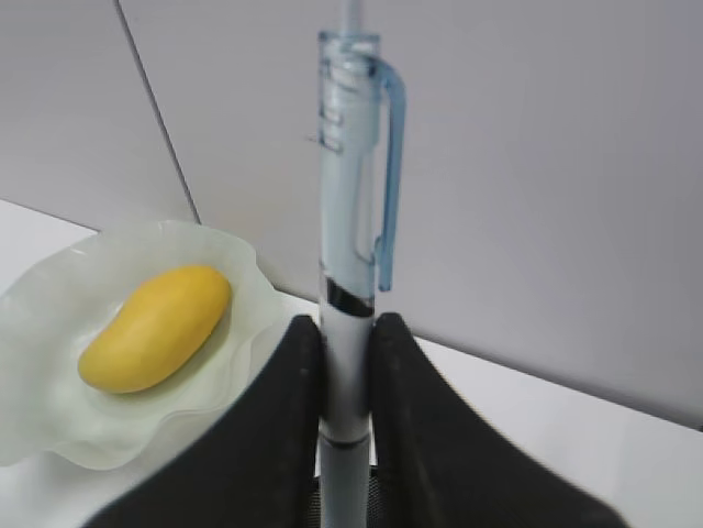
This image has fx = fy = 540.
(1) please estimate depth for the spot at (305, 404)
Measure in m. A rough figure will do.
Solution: Roughly 0.09 m.
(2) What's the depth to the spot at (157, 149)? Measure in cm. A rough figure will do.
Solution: I'd say 43 cm.
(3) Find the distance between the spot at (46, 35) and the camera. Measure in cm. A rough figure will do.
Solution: About 39 cm.
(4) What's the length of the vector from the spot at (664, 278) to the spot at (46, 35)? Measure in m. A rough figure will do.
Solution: They're about 0.44 m apart.
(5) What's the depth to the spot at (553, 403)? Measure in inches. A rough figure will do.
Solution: I'd estimate 15 in.
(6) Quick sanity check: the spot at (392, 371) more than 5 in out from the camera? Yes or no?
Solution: No
